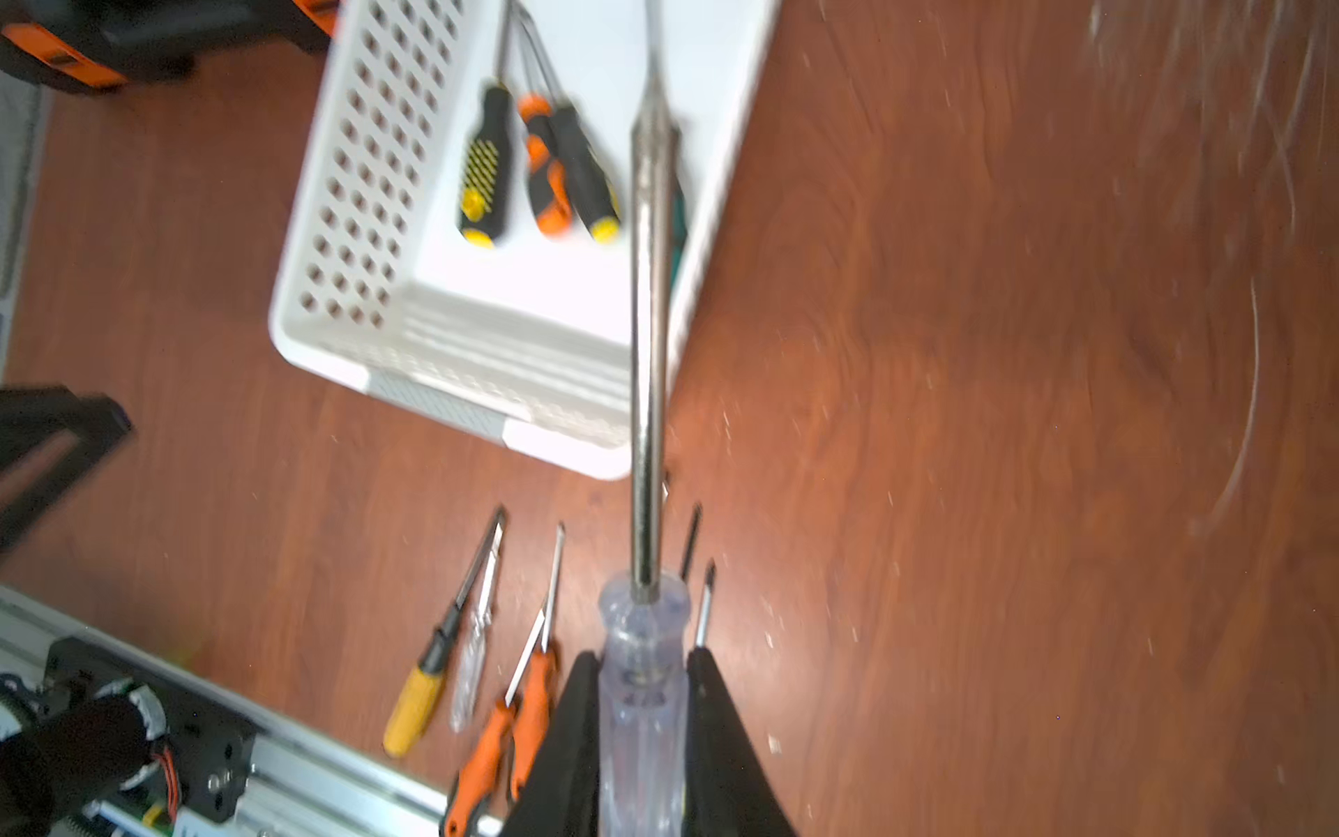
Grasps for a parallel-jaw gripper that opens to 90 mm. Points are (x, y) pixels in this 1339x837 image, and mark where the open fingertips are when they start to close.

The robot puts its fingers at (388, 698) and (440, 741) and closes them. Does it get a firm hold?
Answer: Yes

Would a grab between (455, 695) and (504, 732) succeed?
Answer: No

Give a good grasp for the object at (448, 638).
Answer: [[411, 656], [459, 691]]

